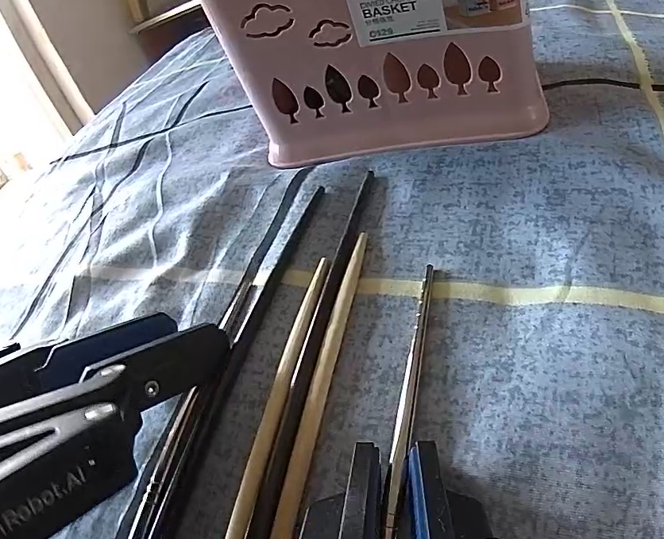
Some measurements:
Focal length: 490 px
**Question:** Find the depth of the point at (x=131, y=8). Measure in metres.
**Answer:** Approx. 1.340m.

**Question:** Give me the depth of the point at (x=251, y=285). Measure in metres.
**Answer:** Approx. 0.193m.

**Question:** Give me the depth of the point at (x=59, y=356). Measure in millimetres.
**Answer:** Approx. 144mm.

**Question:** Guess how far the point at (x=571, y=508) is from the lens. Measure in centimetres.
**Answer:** Approx. 9.6cm.

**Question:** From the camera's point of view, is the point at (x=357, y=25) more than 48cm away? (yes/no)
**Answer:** No.

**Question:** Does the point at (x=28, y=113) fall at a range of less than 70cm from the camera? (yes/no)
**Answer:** No.

